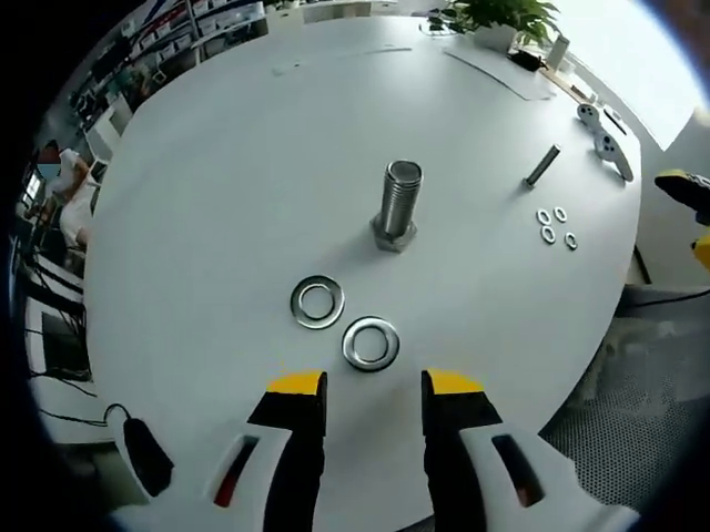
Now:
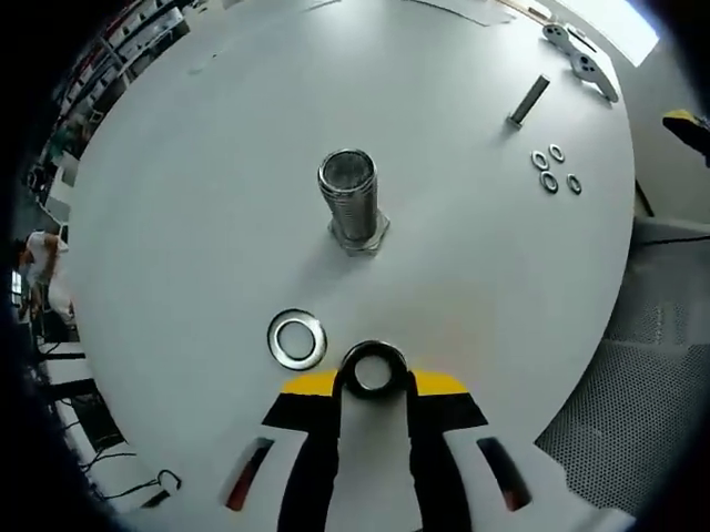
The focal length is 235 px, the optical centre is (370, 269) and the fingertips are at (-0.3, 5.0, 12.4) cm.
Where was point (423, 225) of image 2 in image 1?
[440, 241]
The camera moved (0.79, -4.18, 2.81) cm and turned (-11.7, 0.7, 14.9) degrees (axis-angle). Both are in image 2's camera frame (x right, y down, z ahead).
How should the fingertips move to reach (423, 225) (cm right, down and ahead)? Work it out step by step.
Same point in image 1: (440, 241)
Lens distortion: small
With the camera's turn undone = (440, 241) rotated by (11.7, -0.7, -14.9) degrees = (424, 173)
Parallax in y = 173 - 225 = -52 px
Pixels from centre = 173 - 269 = -96 px
Depth = (focal length * move down - pixels from centre * move ahead) / parallax = (235 * (-4.18) - (-96) * 2.81) / (-52) = (-982.3 - (-269.76)) / (-52) = -712.54 / (-52) = 13.7 cm
Right of the camera = (x - centre x) * depth / focal length = (423 - 370) * 13.7 / 235 = 3.1 cm
Down from the camera = (y - centre y) * depth / focal length = (225 - 269) * 13.7 / 235 = -2.6 cm
Offset = (right, down, depth) - fingertips = (3.1, -2.6, 13.7) - (-0.3, 5.0, 12.4) = (3.4, -7.6, 1.3) cm
If I closed now, would that point be between the fingertips? no
